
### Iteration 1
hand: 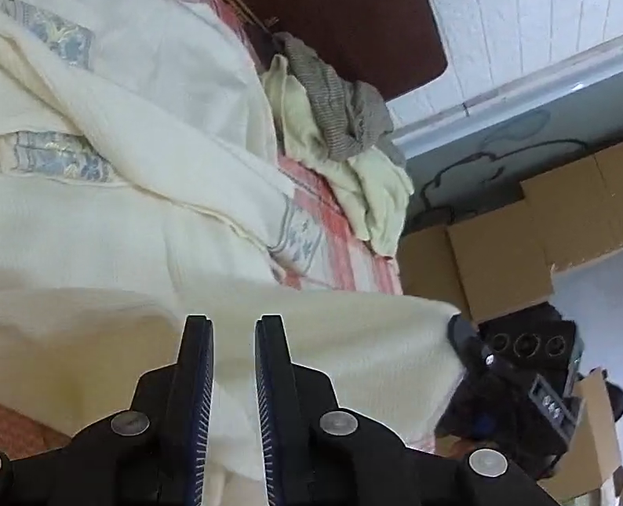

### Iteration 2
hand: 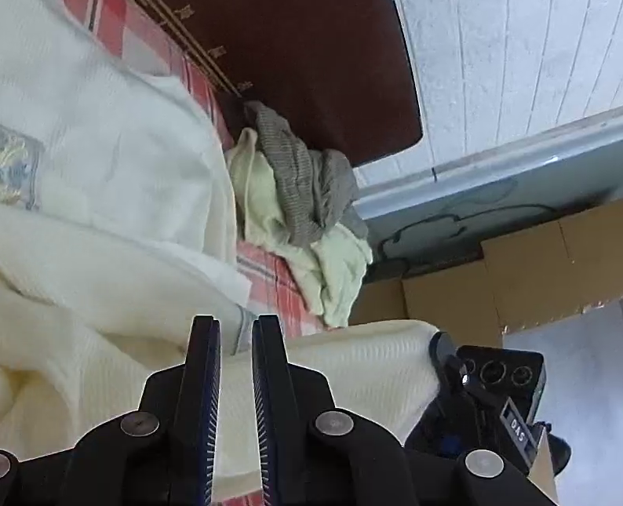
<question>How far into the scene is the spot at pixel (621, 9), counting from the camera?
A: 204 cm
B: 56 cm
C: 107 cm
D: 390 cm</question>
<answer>B</answer>
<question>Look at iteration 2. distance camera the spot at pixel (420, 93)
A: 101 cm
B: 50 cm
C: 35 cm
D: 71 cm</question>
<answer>D</answer>
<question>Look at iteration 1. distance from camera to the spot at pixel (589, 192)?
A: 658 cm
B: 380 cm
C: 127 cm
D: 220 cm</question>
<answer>C</answer>
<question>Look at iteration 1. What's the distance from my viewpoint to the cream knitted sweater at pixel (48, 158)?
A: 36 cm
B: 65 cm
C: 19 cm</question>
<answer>C</answer>
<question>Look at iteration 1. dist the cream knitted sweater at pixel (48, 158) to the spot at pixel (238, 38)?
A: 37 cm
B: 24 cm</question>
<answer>A</answer>
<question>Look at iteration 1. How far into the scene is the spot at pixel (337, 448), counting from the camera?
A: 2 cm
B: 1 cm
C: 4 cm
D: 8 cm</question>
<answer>D</answer>
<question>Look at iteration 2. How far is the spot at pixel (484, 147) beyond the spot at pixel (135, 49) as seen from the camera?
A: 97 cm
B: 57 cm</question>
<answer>B</answer>
